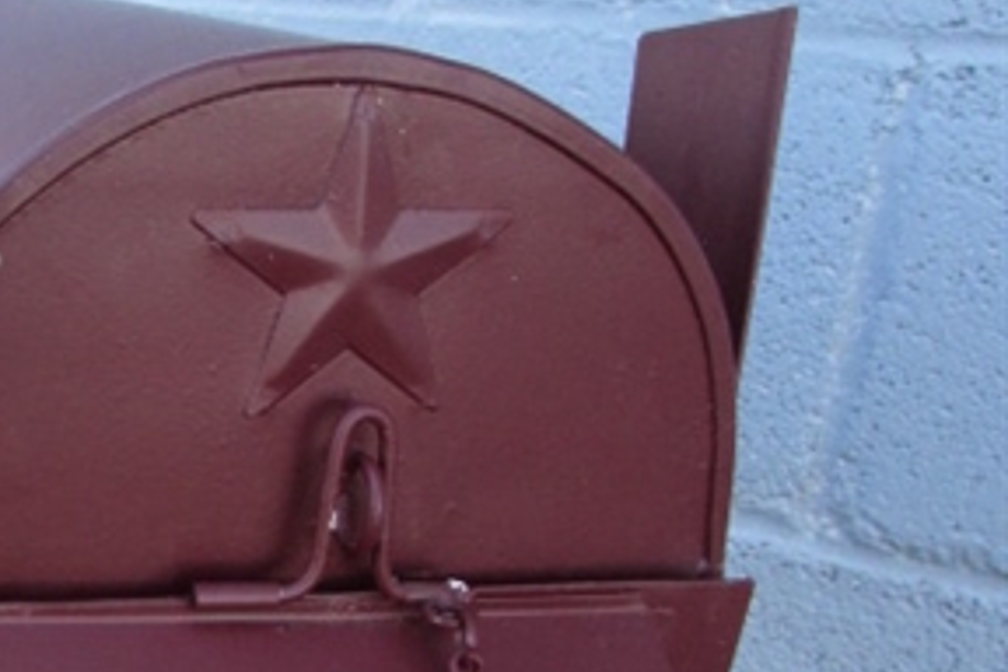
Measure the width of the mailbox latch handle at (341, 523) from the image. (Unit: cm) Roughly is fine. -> Roughly 4 centimetres
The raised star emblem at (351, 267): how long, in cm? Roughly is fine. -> Roughly 7 centimetres
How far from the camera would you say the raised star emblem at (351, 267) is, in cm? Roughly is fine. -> Roughly 43 centimetres
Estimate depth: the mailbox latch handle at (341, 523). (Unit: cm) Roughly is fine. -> Roughly 45 centimetres
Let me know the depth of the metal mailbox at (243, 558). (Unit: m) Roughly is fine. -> Roughly 0.45 metres
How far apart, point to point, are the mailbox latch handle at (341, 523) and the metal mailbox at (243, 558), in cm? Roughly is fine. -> Roughly 2 centimetres
